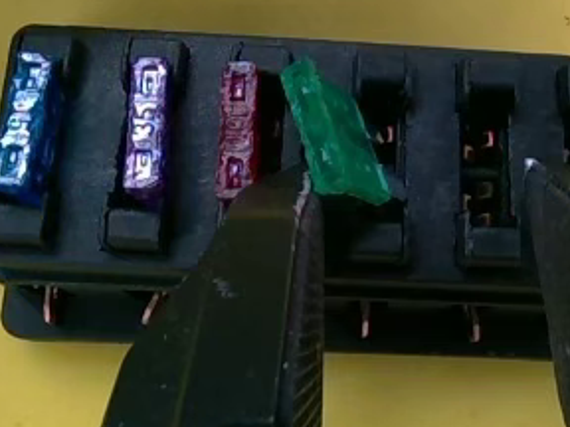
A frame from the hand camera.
nearer the camera? the surface at (563,275) or the surface at (8,194)
The surface at (563,275)
Given the surface at (347,149) and the surface at (12,378), return the one closer to the camera.
The surface at (347,149)
how far away is the surface at (321,220) from the camera in this shot
About 9.6 centimeters
So how far away from us is the surface at (353,117) in this picture?
About 10.6 centimeters
Estimate the distance from the camera to the surface at (8,222).
About 11.0 centimeters
